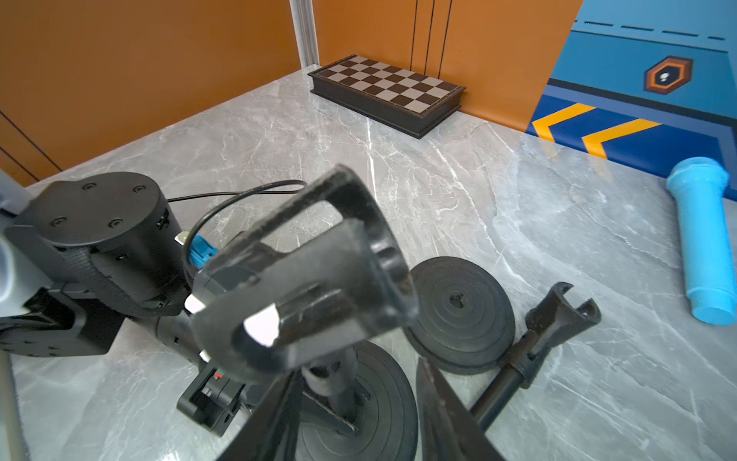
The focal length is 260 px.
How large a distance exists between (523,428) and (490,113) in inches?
20.08

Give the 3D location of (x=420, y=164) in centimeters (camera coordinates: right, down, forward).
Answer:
(9.8, -9.3, 42.8)

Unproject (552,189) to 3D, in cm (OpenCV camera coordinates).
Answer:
(28.1, -4.8, 37.8)

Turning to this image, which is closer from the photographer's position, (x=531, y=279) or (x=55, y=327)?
(x=55, y=327)

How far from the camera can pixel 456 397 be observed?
0.073 metres

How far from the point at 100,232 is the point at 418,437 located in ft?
0.812

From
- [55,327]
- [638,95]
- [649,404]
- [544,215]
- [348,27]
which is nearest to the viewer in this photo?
[55,327]

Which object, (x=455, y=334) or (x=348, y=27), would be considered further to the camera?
(x=348, y=27)

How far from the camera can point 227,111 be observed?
0.570m

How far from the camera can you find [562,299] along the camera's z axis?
21.7cm

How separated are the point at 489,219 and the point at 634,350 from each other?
7.02 inches

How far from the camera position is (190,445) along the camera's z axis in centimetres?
20.8

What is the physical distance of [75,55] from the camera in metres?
0.438

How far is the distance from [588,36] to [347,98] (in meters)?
0.404

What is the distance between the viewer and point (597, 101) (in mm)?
418

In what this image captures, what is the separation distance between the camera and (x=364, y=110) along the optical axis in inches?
21.04

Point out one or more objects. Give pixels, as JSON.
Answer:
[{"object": "clip", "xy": [319, 279]}]

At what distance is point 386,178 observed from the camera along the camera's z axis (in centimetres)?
40.8
